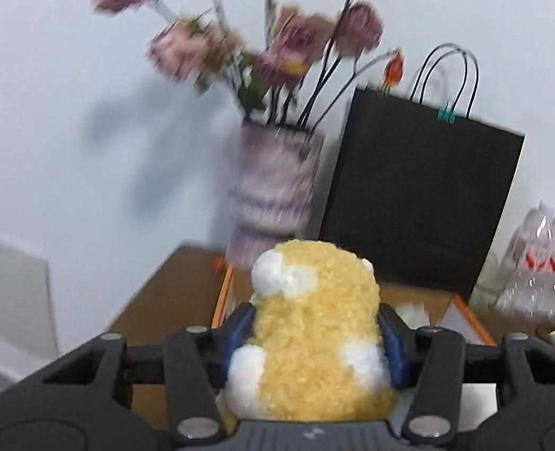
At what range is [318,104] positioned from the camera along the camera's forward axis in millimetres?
616

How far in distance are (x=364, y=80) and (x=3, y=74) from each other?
76.5cm

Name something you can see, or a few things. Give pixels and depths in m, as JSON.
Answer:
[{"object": "black paper bag", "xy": [421, 200], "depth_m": 0.541}, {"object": "open orange-edged cardboard box", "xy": [222, 300], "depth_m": 0.419}]

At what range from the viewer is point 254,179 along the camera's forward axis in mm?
549

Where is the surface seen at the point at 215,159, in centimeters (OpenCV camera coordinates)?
(-10.9, -11.4, 68.0)

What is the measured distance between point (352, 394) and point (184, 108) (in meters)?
0.64

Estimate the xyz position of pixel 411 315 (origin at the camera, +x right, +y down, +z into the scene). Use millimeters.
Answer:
(174, 120, 492)

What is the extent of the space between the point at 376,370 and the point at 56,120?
31.58 inches

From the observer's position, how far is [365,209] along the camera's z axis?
55.6cm

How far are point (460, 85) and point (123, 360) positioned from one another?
646mm

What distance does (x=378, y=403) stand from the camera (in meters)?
0.10

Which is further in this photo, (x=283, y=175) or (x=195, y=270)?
(x=195, y=270)

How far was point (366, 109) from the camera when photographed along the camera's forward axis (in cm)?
51.8

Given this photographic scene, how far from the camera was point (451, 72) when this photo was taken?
569 mm

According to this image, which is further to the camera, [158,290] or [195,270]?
[195,270]

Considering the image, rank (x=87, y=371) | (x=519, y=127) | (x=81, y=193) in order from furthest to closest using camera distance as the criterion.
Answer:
(x=81, y=193) → (x=519, y=127) → (x=87, y=371)

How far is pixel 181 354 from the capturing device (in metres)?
0.09

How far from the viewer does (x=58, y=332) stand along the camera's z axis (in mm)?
878
